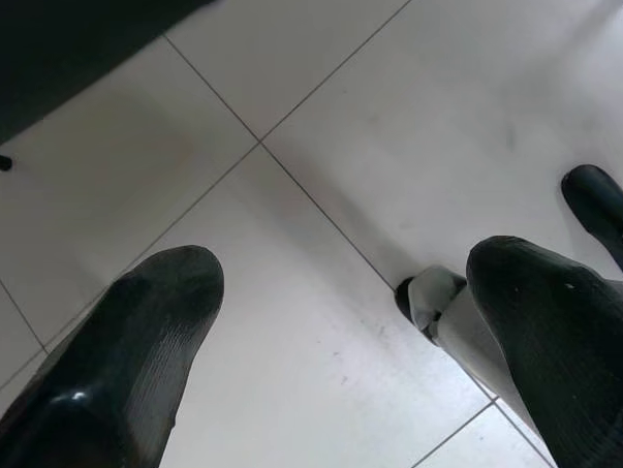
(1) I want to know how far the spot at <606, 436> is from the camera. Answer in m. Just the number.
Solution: 0.058
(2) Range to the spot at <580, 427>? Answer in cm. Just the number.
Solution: 6.4
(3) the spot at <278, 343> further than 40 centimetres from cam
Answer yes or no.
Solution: Yes
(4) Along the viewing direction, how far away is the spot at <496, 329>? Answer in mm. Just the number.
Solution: 92
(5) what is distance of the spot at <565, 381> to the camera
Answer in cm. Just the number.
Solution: 6.7
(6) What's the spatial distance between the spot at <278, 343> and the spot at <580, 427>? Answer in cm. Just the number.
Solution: 62.8
